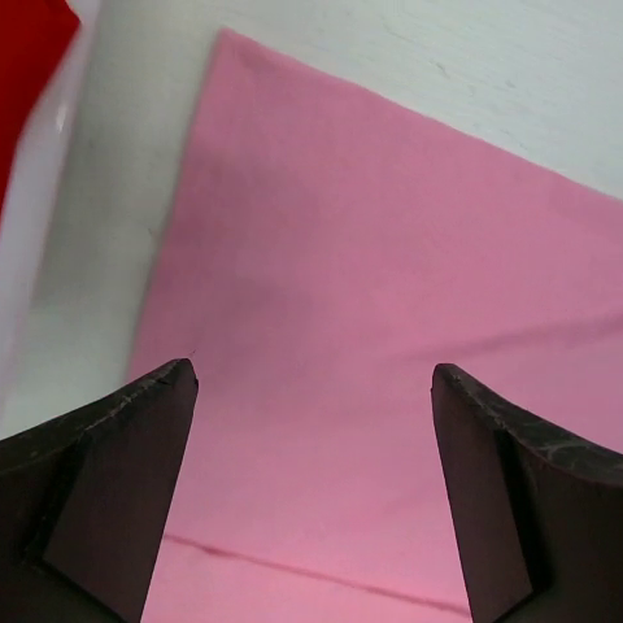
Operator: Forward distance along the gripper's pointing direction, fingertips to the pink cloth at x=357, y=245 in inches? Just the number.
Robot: 4.5
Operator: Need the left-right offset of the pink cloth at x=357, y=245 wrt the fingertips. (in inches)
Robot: right 0.8
